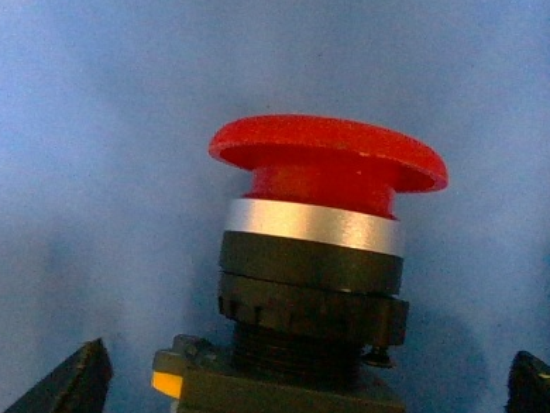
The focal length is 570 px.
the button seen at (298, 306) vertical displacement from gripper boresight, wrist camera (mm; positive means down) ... -21
